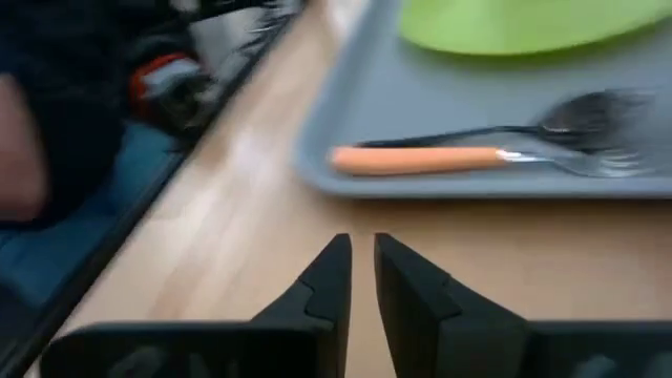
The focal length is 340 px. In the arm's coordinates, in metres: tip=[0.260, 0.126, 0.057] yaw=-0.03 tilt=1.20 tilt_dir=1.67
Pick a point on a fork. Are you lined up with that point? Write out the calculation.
Fork: at (452, 159)
Where the gripper would land if lowered vertically: (406, 337)
Gap right in the image ≈ 0.044 m
Gap up in the image ≈ 0.096 m
Image right, in the arm's axes = (cos(yaw), sin(yaw)) = (cos(-0.03), sin(-0.03)) = (1.000, -0.030)
Image up, in the arm's axes = (-sin(yaw), cos(yaw)) = (0.030, 1.000)
Move = gap right × image right + gap up × image up = 0.044 × (1.000, -0.030) + 0.096 × (0.030, 1.000) = (0.047, 0.095) m
Goal = tip + move = (0.260, 0.126) + (0.047, 0.095) = (0.307, 0.221) m
Length of the move = √(0.047² + 0.095²) = 0.106 m
Lined up (within 0.02 m)? 0.106 ≥ 0.02, so no
